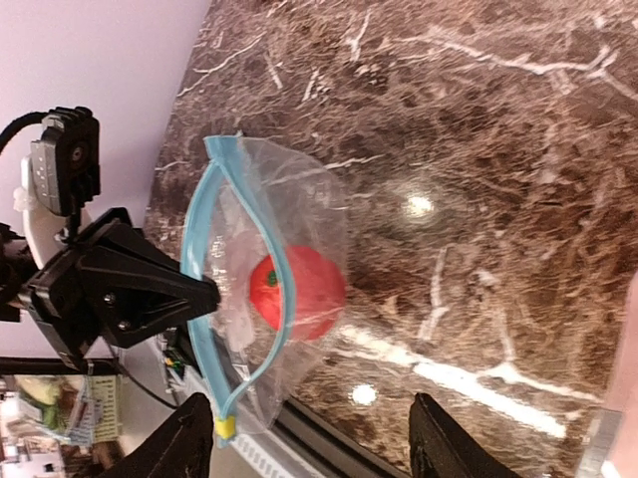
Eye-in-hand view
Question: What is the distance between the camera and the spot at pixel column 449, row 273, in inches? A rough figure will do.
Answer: Looks like 9 inches.

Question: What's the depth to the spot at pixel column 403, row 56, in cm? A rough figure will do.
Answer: Its depth is about 27 centimeters.

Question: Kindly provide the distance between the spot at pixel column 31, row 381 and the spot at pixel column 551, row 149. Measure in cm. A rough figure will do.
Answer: Approximately 97 centimeters.

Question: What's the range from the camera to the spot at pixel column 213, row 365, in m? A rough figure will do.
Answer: Depth: 0.19 meters.

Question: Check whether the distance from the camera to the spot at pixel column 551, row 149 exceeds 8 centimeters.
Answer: yes

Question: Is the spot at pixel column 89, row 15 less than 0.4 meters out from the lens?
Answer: no

